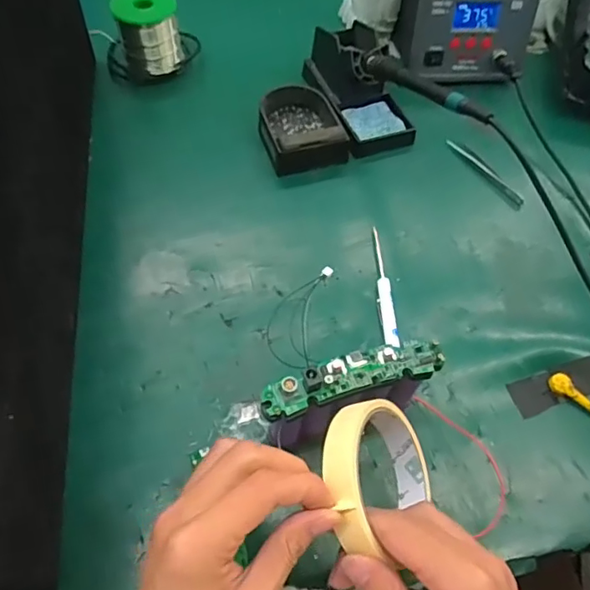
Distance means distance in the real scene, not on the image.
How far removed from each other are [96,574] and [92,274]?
9.18 inches

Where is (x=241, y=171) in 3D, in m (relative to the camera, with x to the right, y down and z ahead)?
(-0.054, -0.124, 0.539)

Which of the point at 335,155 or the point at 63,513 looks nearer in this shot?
the point at 63,513

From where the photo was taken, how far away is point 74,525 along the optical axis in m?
0.349

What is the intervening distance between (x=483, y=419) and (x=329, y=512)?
19.3 centimetres

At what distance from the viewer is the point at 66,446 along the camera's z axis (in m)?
0.376

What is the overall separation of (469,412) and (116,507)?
10.40 inches

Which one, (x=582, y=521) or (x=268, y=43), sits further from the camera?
(x=268, y=43)

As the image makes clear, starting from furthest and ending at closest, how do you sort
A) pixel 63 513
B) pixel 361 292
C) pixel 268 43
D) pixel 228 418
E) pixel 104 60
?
pixel 268 43 → pixel 104 60 → pixel 361 292 → pixel 228 418 → pixel 63 513

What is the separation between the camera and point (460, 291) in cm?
47.8

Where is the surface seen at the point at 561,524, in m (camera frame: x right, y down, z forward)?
(0.184, 0.159, 0.371)

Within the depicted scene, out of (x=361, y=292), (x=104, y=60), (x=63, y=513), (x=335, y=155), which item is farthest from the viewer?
(x=104, y=60)

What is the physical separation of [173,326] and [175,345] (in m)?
0.017

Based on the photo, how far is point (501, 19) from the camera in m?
0.594

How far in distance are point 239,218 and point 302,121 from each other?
0.149 metres

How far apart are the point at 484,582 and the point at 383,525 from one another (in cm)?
5.1

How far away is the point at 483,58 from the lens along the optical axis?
619 mm

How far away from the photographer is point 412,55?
0.613 meters

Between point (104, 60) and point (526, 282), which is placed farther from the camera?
point (104, 60)

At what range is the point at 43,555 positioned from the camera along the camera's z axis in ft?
1.052

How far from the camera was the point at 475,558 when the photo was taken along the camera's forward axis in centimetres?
25.4

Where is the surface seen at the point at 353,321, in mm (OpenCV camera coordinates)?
(49, 22, 450)

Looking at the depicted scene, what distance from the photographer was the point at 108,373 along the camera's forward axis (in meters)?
0.413
